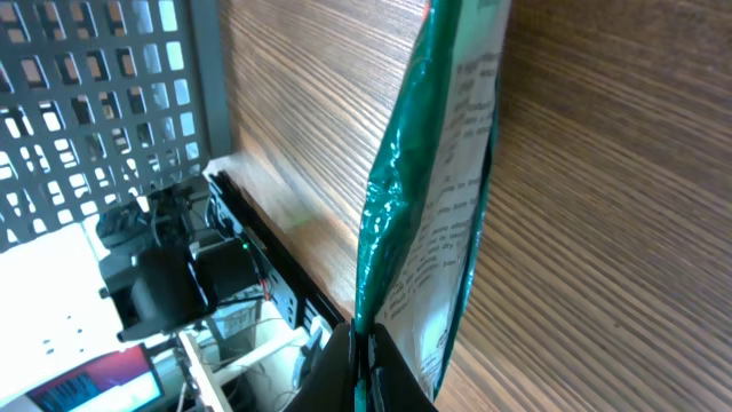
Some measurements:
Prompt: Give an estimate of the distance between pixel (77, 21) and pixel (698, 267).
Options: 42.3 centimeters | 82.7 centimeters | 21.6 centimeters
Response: 42.3 centimeters

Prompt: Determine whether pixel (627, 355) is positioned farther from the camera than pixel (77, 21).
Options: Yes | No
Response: No

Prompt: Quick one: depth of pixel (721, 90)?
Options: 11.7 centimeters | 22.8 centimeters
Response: 11.7 centimeters

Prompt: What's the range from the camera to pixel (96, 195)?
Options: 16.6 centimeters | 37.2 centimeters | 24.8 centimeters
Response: 37.2 centimeters

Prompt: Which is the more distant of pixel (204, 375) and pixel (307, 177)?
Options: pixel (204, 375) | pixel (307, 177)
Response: pixel (204, 375)

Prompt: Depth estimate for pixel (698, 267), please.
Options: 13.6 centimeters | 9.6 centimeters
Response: 13.6 centimeters

